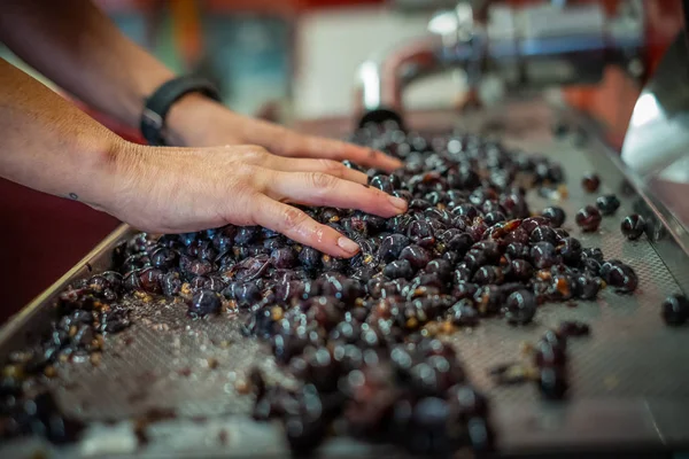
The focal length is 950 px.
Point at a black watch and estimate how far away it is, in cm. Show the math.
Pixel: (167, 102)
Edge pixels: (141, 130), (204, 78)
Apparent size = sqrt((204 - 141)^2 + (130 - 78)^2) = 82 px
True size: about 5.8 cm
Depth = focal length * true size / apparent size = 950 * 5.8 / 82 = 67.2 cm
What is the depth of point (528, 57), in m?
0.835
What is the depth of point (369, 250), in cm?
51.2
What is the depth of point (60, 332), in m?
0.471
